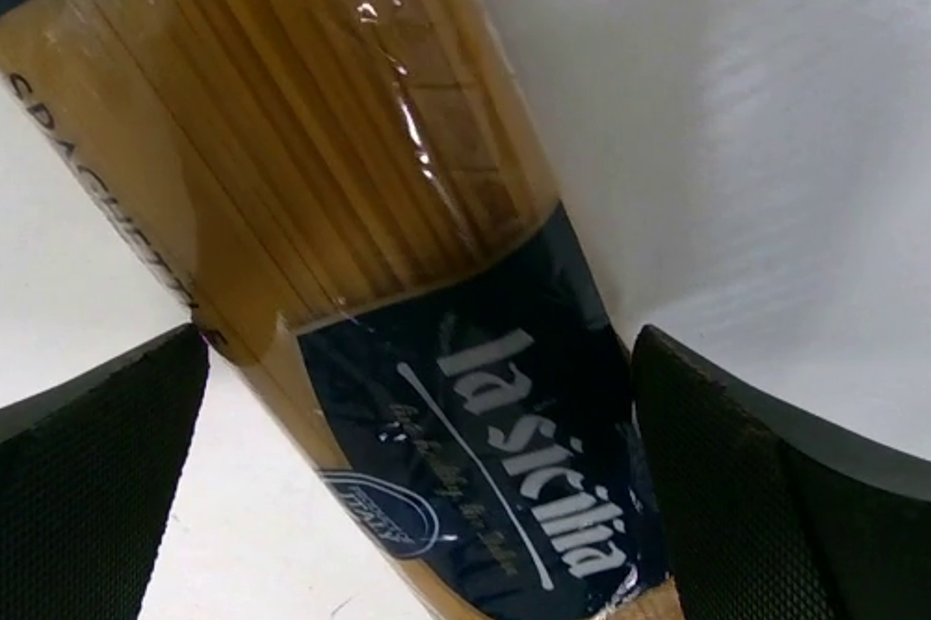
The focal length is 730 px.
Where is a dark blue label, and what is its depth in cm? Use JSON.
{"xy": [474, 398], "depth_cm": 13.1}
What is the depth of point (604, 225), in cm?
13.7
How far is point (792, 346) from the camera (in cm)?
14.9
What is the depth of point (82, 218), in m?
0.149
